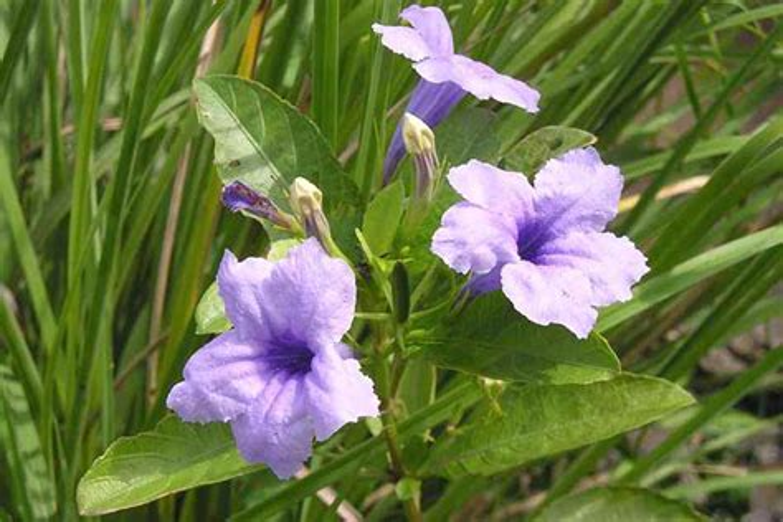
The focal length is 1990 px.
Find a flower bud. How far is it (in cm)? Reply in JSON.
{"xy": [422, 154], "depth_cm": 38.6}
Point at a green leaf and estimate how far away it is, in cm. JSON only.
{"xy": [554, 423], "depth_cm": 42.5}
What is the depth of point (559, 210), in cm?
38.7
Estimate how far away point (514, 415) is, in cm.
43.4
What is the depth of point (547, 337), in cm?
40.2
